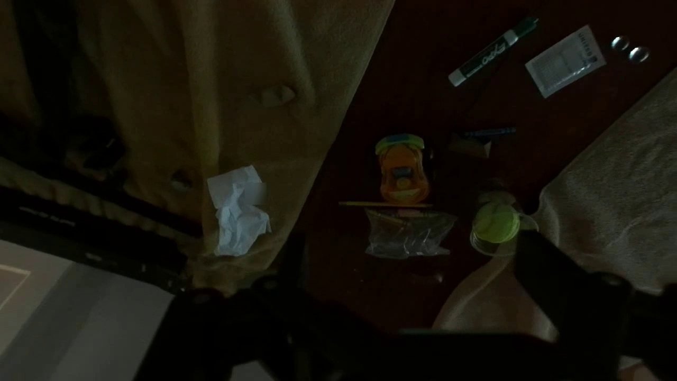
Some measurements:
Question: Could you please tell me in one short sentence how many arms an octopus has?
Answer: An octopus has eight arms.

Question: Camera-to-plastic bag near (409,238) range? Tell me briefly.
Answer: 69.7cm or so.

Question: How far is the yellow-green ball near (496,224) from where the picture was taken? Tell me briefly.
Answer: 57.1cm or so.

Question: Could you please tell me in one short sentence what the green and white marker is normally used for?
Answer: It is normally used for writing or drawing.

Question: How far is the spot at pixel (118,332) from where the picture was taken? Tell me briefly.
Answer: About 123.0cm from the camera.

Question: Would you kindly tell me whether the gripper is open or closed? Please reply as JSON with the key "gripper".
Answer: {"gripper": "open"}

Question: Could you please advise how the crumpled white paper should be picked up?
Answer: Pinch it gently to avoid tearing.

Question: Is the packet near (566,61) nearer than 91cm to the camera or not?
Answer: Yes

